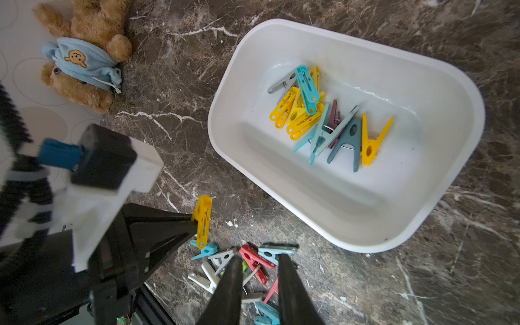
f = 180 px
**Seen from the camera, which is farther off, the white storage box or the red clothespin seen at (x=271, y=291)?**
red clothespin

**What distance is there between the white storage box seen at (x=367, y=208) and the brown teddy bear seen at (x=82, y=75)? I need it in mm. A rough figure will do. Number only.**
621

**How far is the brown teddy bear from where the picture was taken? I need it in mm. A rough figure will do. Number only.**
420

**What is the real-world size of the white storage box at its longest? I need it in mm. A rough figure will do. Number only.**
245

